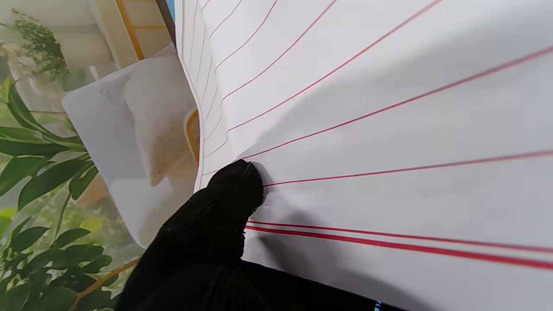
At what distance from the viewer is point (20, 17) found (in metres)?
0.346

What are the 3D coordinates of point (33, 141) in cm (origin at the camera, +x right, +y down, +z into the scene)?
(-34.3, -3.4, 33.6)

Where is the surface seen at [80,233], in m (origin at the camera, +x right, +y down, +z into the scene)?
(-0.294, 0.105, 0.362)

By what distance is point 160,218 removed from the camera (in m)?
0.435

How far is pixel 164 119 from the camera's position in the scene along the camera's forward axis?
450 mm

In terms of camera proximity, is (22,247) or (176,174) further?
(176,174)

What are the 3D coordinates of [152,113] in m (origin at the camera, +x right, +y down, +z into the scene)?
(-0.218, -0.095, 0.438)

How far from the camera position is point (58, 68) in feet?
1.195

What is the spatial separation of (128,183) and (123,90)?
16.2cm

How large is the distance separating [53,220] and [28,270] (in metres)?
0.072

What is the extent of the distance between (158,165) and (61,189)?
142 mm

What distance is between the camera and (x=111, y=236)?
1.271 feet

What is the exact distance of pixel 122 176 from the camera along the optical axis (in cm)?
40.0

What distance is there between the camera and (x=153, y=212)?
1.405 ft

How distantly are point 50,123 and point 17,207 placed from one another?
0.125 m

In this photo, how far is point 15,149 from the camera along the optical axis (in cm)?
32.5

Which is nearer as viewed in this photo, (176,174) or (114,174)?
(114,174)

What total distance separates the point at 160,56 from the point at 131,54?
0.159 ft

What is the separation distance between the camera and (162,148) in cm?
44.4

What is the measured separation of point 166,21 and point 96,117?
217 millimetres
